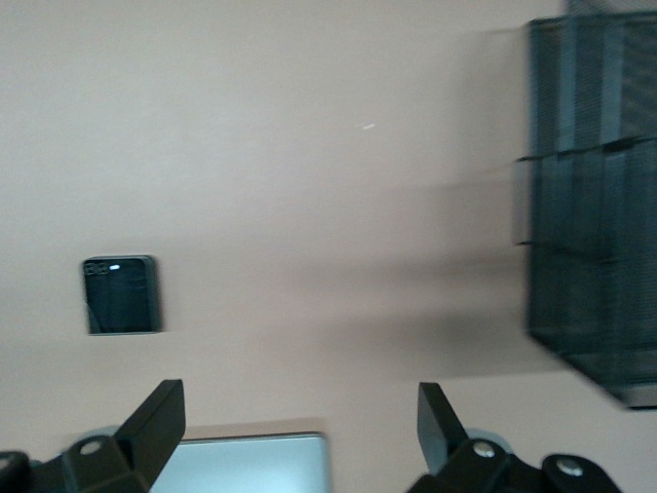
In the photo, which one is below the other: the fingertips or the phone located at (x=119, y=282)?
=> The fingertips
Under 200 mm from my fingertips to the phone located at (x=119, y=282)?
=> No
